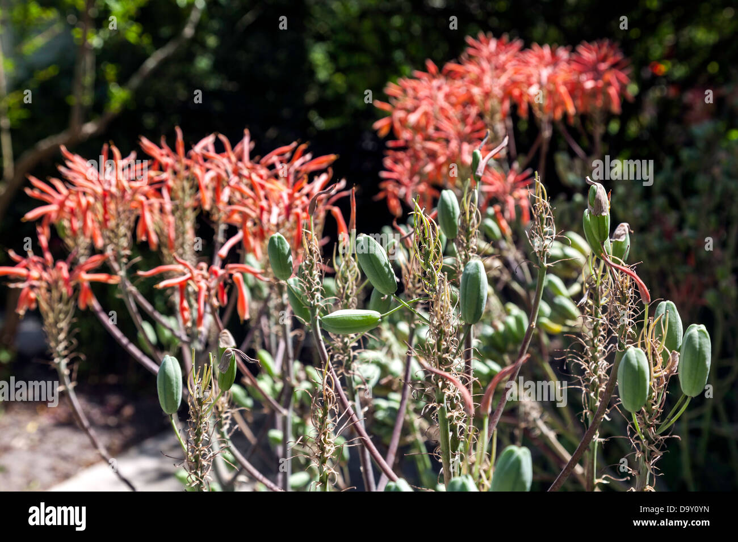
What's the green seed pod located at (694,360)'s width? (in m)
0.011 m.
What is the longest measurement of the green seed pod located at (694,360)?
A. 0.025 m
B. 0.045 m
A
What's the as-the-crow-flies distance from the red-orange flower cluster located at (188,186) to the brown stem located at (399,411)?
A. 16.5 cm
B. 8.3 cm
A
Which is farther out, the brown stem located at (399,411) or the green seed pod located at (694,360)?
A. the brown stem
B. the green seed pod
A
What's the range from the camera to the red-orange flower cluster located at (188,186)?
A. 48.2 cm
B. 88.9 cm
A
